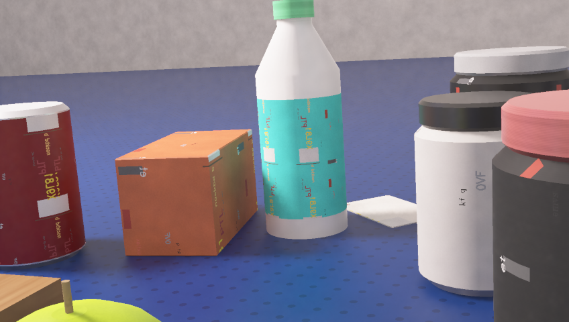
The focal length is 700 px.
what depth is the box at (186, 192) at
Answer in centimetres. Reply in plain English.
Relative to the camera, the box at (186, 192) sits at a depth of 48.3cm.
Is the distance from the camera to the card at (386, 210) greater than the distance to the surface at (507, 222)?
Yep
how far apart the card at (386, 210) and the box at (186, 192)
Answer in centimetres. Reply in plain English.
The card at (386, 210) and the box at (186, 192) are 17.7cm apart.
The bottle at (300, 129) — depth in centimetres? Reply in plain English.
The z-distance from the camera to the bottle at (300, 129) is 50.0cm.
In this picture, how far from the camera is the surface at (426, 206) in centimetres? Reply in plain English.
The scene depth at the surface at (426, 206) is 39.4cm.
